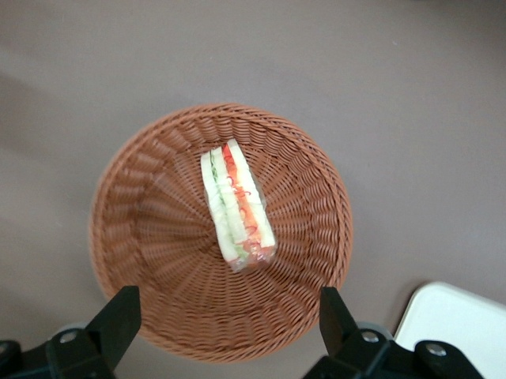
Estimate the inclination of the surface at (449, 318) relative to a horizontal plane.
0 deg

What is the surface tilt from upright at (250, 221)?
50 deg

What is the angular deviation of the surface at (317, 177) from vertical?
24 deg

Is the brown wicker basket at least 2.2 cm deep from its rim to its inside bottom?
yes

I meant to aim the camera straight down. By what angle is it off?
3 deg

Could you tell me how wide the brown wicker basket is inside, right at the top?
27.3 cm

